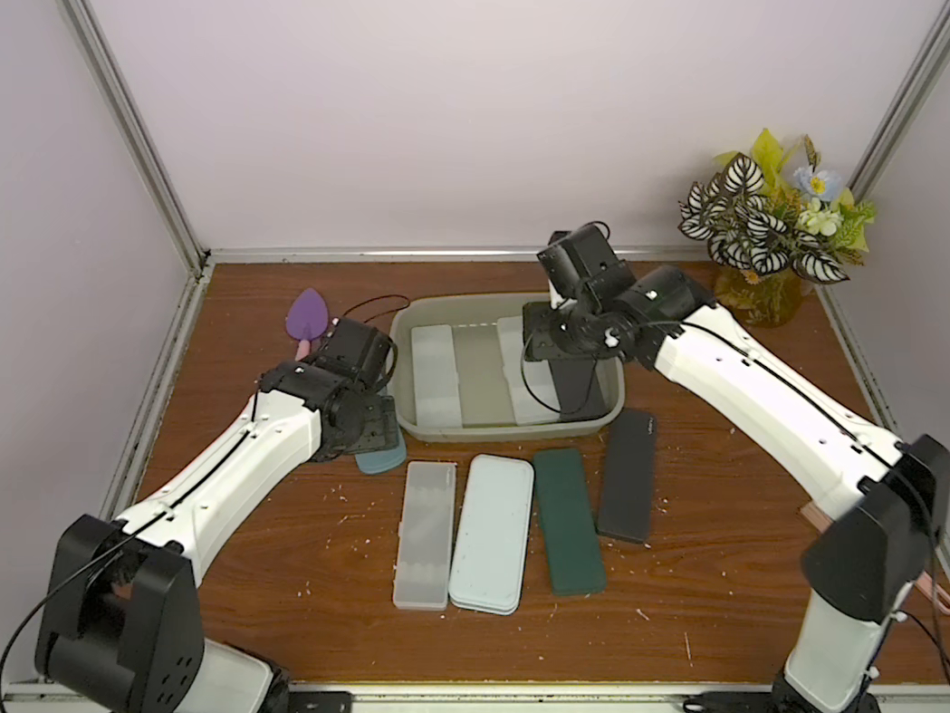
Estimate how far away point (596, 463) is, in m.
0.961
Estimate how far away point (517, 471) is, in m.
0.930
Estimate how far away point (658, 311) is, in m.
0.555
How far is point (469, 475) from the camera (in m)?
0.926
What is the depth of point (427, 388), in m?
1.025
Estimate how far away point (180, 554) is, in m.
0.444
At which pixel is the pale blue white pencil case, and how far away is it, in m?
(496, 512), 0.888 m
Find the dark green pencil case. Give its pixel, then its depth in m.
(565, 500), 0.902 m
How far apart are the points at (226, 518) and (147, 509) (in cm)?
5.7
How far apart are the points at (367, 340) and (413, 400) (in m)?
0.345
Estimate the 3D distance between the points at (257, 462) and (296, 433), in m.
0.048
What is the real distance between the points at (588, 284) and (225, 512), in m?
0.364
